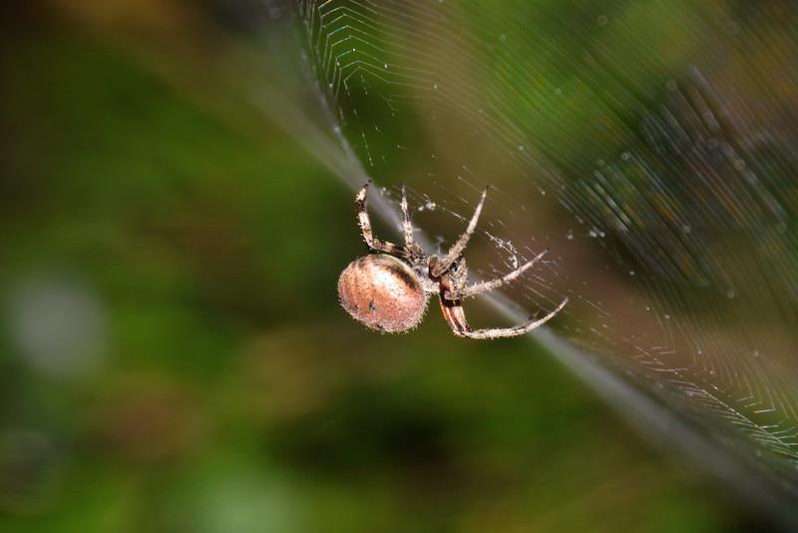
Does the camera see point 172,53 at a greater distance than point 563,89? Reply YES or NO.

YES

Measure the straight-line distance from point 172,53 to the spider at 418,277.

The real-world distance between point 172,53 and the spider at 418,277 is approximately 5.7 cm.

Along the viewing direction, how far away is the spider?

The spider sits 10.1 cm from the camera.

Would you say point 334,203 lies more than 8 cm from where the camera is? Reply YES or NO.

YES

Tell me how far into the scene point 547,35 sits, measured from the camera.

Seen from the camera, point 547,35 lies at a depth of 9.7 cm.

Point 334,203 and point 547,35: distance?

Point 547,35 lies at a distance from point 334,203 of about 4.3 cm.

